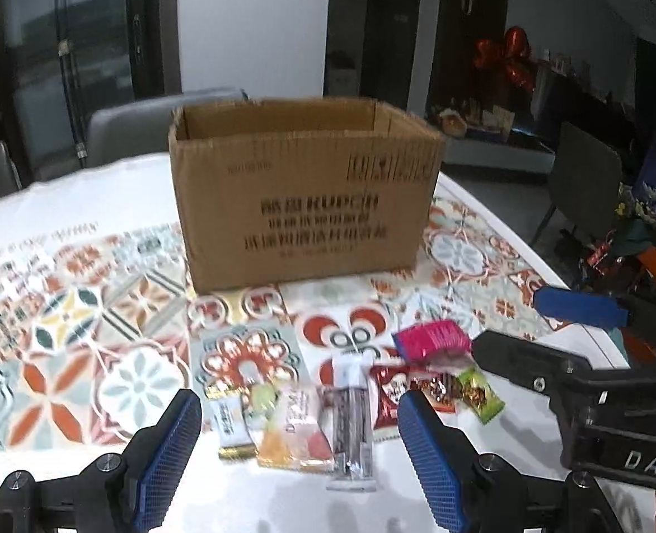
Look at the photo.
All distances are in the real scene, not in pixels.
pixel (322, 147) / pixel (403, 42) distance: 292.5 centimetres
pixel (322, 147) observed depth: 25.5 centimetres
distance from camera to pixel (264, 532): 16.3 centimetres
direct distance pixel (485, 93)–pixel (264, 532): 300.7 centimetres
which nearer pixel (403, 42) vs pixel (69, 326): pixel (69, 326)
